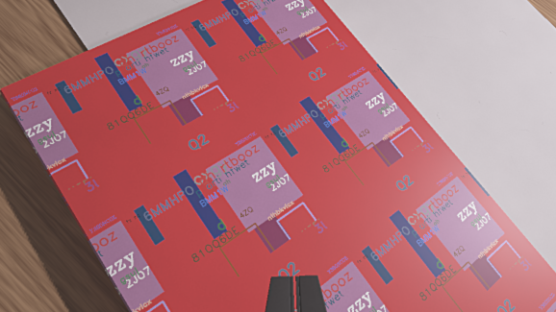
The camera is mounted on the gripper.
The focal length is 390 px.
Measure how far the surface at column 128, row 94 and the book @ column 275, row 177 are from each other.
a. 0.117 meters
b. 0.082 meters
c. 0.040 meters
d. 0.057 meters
b
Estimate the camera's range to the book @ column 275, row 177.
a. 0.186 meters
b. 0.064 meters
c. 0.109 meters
a
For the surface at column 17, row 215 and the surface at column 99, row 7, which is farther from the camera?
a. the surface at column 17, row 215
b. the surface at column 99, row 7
b
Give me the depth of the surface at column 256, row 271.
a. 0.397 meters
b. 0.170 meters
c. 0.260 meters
b
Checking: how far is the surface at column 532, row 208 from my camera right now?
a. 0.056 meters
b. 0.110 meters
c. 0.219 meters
c
